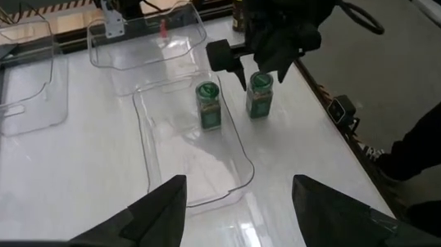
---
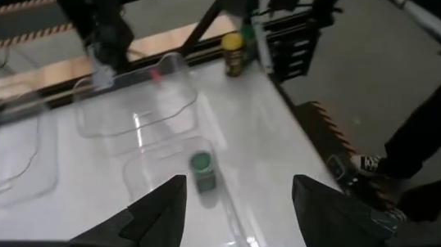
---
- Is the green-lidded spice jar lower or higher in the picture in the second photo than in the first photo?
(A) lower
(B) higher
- (A) lower
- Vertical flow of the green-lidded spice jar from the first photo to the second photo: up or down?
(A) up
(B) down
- (B) down
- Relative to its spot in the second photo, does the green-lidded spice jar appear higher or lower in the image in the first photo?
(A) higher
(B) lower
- (A) higher
